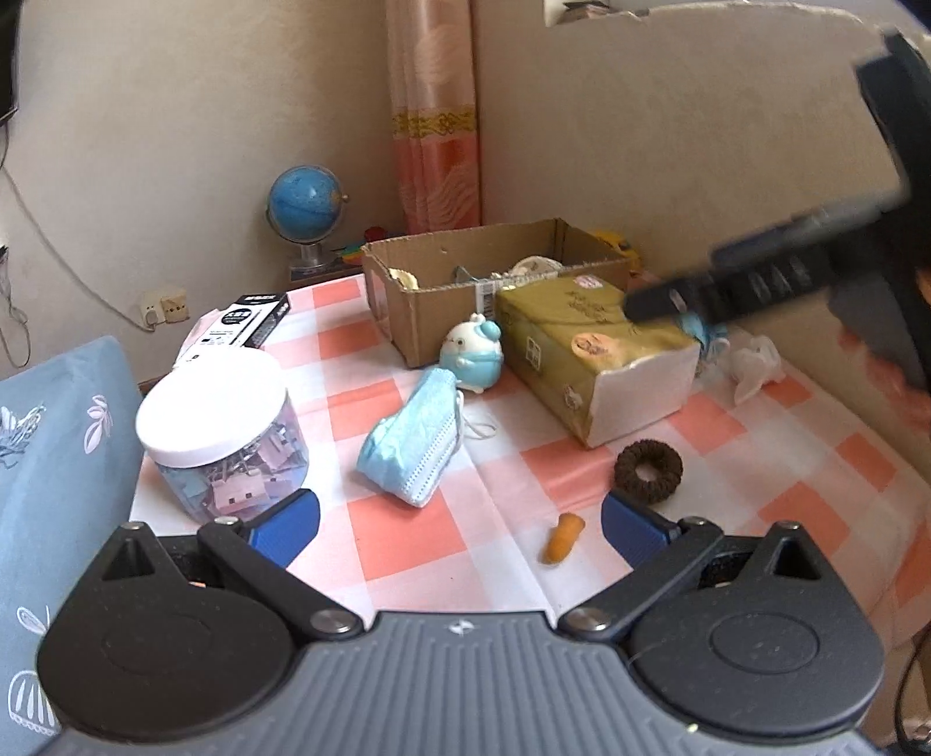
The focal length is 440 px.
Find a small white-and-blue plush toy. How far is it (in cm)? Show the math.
Position in the image: (473, 355)
Opposite edges: (451, 328), (498, 379)
Apparent size = √((498 - 451)² + (379 - 328)²) = 69 px
Real size ≈ 4.9 cm
Distance = focal length × real size / apparent size = 440 × 4.9 / 69 = 31.2 cm
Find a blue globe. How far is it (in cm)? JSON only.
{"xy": [306, 204], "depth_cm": 96.8}
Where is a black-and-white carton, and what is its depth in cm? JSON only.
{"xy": [251, 320], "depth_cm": 40.7}
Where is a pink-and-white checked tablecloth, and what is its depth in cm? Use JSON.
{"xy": [402, 541], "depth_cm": 22.3}
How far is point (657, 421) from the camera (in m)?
0.286
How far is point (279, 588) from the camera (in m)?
0.068
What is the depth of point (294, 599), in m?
0.066
